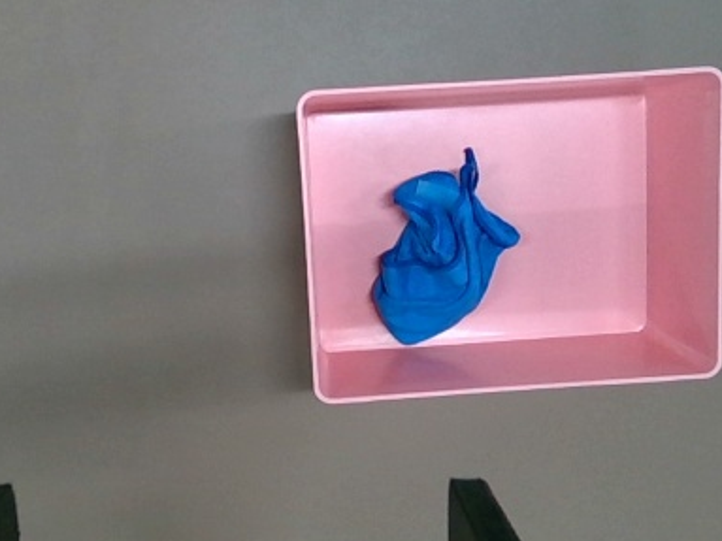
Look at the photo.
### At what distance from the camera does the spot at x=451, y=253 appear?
62.2 centimetres.

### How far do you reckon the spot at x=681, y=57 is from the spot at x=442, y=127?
Around 21.5 centimetres, point to point.

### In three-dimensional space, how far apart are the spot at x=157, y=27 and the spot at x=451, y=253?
I'd say 31.4 centimetres.

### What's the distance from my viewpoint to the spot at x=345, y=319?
It's roughly 66.5 centimetres from the lens.

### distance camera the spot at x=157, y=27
The depth is 59.5 centimetres.

